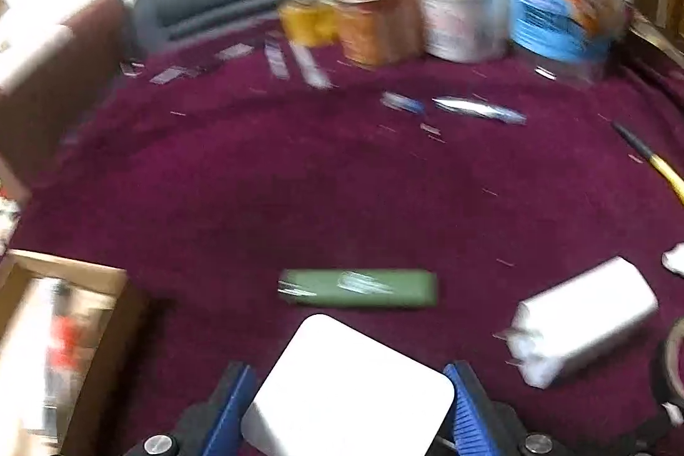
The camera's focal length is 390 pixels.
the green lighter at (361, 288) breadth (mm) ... 21
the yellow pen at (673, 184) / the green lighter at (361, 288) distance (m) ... 0.238
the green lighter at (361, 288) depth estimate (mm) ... 205
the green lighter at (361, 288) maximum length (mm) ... 89
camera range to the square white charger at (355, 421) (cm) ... 9.6
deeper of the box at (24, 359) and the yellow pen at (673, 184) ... box
